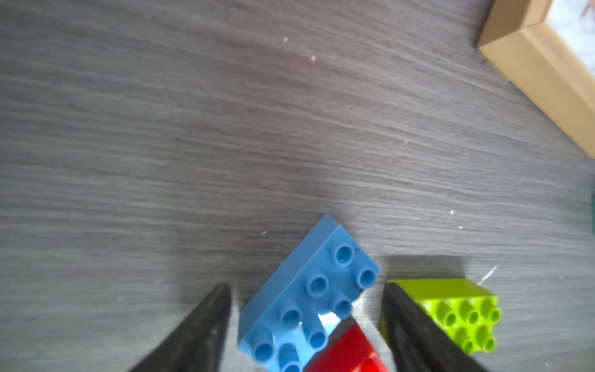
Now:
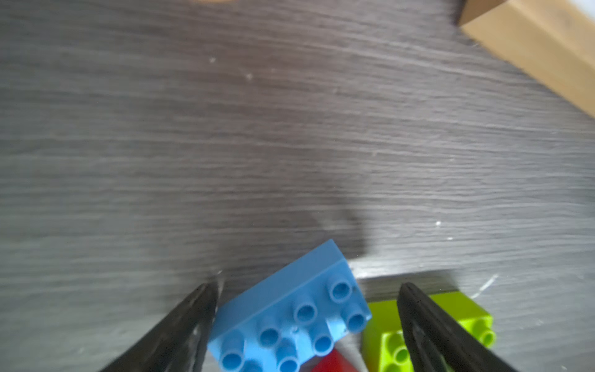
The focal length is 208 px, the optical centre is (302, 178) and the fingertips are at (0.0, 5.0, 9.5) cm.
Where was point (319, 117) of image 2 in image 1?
[365, 103]
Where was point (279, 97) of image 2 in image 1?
[334, 80]
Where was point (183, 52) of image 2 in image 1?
[263, 28]
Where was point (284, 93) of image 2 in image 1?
[339, 78]
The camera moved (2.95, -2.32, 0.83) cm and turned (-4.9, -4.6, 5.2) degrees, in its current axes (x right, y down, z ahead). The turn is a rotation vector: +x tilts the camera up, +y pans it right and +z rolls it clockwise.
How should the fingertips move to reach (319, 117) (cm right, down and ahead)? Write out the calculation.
In image 1: (365, 103)
Lens distortion: small
Without the rotation = (365, 103) rotated by (4.9, 4.6, -5.2) degrees = (378, 73)
Parallax in x = 378 - 319 = 59 px
Pixels from centre = 378 - 302 = 76 px
Depth = (focal length × move right - pixels from centre × move ahead) / parallax = (208 × 2.95 - 76 × 0.83) / 59 = (613.6 - 63.08) / 59 = 550.52 / 59 = 9.3 cm
Right of the camera = (x - centre x) × depth / focal length = (319 - 302) × 9.3 / 208 = 0.8 cm
Down from the camera = (y - centre y) × depth / focal length = (117 - 178) × 9.3 / 208 = -2.7 cm
From the fingertips = (right, down, depth) - fingertips = (0.8, -2.7, 9.3) - (0.0, 5.0, 9.5) = (0.8, -7.7, -0.2) cm
Between the fingers? no
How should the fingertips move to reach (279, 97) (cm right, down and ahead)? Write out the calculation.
In image 1: (334, 80)
Lens distortion: small
Without the rotation = (334, 80) rotated by (4.9, 4.6, -5.2) degrees = (343, 52)
Parallax in x = 343 - 279 = 64 px
Pixels from centre = 343 - 302 = 41 px
Depth = (focal length × move right - pixels from centre × move ahead) / parallax = (208 × 2.95 - 41 × 0.83) / 64 = (613.6 - 34.03) / 64 = 579.57 / 64 = 9.1 cm
Right of the camera ≈ -1.0 cm
Down from the camera ≈ -3.3 cm
From the fingertips = (right, down, depth) - fingertips = (-1.0, -3.3, 9.1) - (0.0, 5.0, 9.5) = (-1.0, -8.3, -0.4) cm
Between the fingers? no
